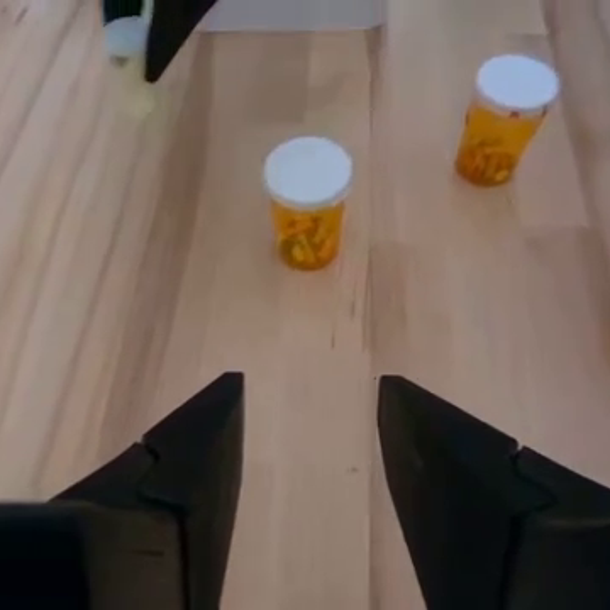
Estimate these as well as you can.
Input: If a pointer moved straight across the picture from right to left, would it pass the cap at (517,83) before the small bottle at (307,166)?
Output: yes
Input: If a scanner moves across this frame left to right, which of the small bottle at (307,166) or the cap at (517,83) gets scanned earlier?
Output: the small bottle
